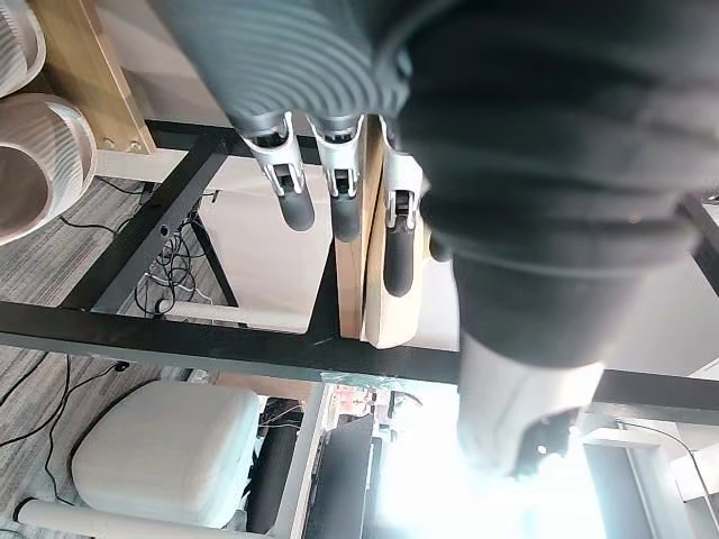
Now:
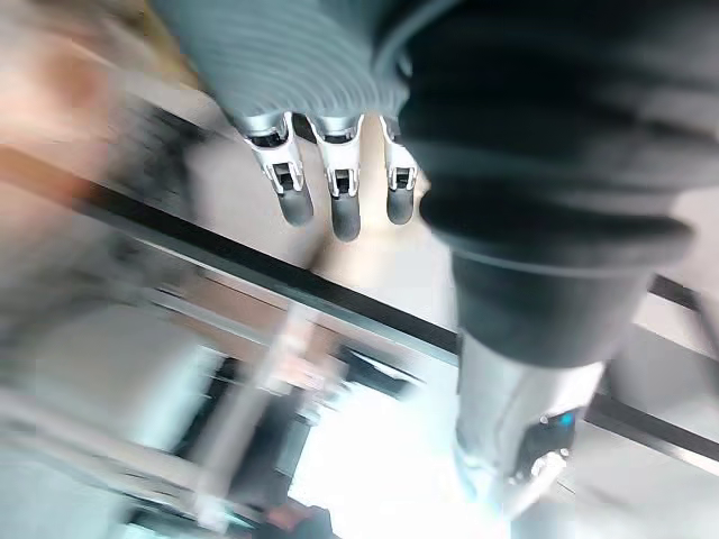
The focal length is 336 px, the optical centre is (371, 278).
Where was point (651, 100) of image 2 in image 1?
on the gripper
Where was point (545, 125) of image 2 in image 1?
on the gripper
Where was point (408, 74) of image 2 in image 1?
on the gripper
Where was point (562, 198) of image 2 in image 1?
on the gripper
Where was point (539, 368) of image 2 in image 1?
on the gripper
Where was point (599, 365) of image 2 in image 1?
on the gripper
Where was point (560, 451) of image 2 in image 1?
on the gripper
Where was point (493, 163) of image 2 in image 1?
on the gripper
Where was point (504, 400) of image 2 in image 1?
on the gripper
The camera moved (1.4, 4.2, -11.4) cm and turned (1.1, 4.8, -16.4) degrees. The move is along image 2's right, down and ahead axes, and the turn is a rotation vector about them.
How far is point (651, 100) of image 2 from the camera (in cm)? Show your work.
Same point in image 1: it moves with the camera, so can't triangulate
Depth by eye ≈ 4.0 cm
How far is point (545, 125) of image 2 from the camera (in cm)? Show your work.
Same point in image 1: it moves with the camera, so can't triangulate
Depth by eye ≈ 4.4 cm
